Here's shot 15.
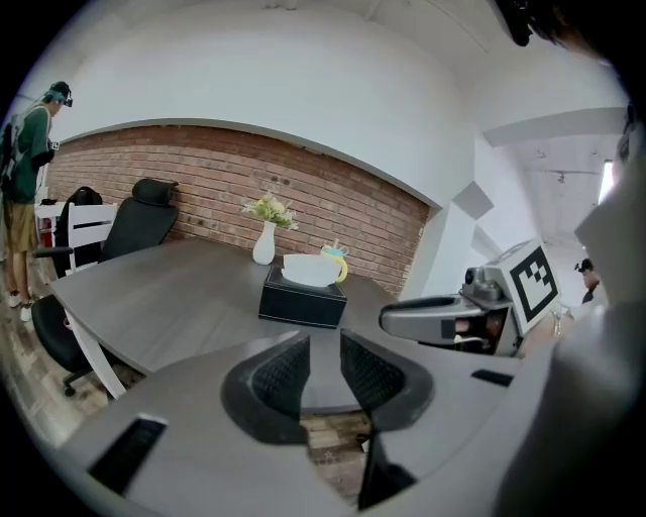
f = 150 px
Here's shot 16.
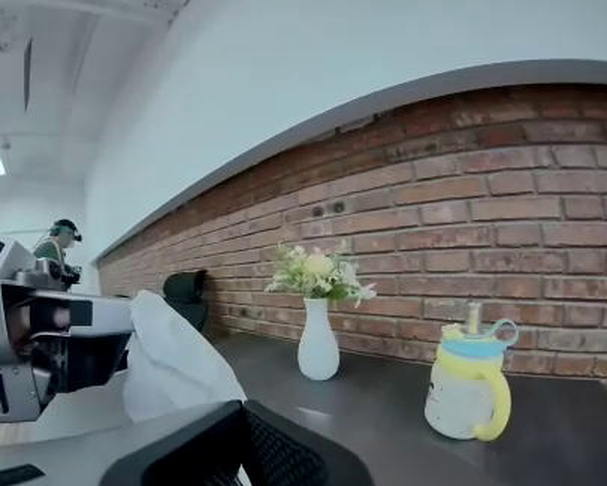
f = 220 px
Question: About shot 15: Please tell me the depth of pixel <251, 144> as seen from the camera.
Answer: 732 mm.

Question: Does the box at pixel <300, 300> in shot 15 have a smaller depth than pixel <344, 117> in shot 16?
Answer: Yep.

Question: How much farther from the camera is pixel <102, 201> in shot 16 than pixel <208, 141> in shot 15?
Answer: 1340 mm.

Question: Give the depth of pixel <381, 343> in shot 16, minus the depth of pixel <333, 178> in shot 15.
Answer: -255 mm.

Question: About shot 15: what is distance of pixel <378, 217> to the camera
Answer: 1000 mm.

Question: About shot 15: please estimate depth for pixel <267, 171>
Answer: 794 mm.

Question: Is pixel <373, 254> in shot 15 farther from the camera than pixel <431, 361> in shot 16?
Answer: Yep.

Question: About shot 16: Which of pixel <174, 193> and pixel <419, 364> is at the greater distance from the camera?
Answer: Pixel <174, 193>.

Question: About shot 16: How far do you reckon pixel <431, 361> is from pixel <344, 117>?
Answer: 697 mm.

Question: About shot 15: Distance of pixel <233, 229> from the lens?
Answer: 832 mm.

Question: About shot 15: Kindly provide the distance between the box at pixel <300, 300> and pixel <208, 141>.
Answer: 1096 mm.

